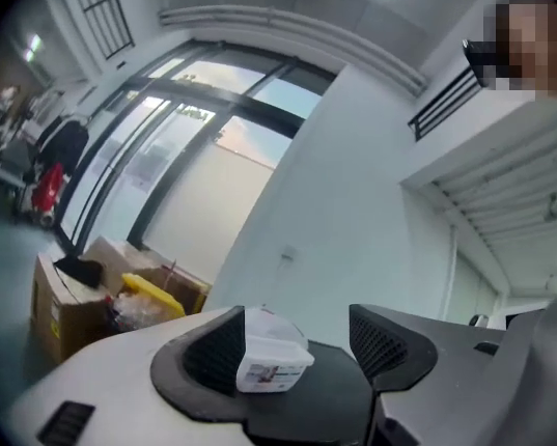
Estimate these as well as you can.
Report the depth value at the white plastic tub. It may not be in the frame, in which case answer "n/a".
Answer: 24.1 centimetres.
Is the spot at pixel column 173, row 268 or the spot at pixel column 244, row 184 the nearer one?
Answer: The spot at pixel column 173, row 268.
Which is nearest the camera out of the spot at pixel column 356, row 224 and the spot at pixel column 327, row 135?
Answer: The spot at pixel column 356, row 224.
